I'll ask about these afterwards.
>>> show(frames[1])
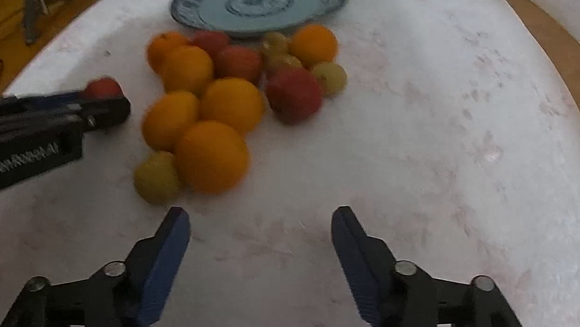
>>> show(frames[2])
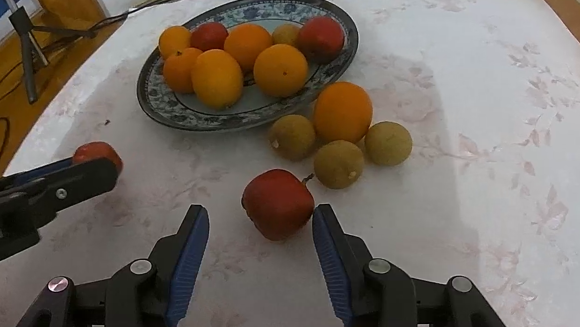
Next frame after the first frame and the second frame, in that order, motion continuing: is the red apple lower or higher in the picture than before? Lower
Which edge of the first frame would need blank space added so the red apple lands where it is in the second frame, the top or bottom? Top
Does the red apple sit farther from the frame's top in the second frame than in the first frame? Yes
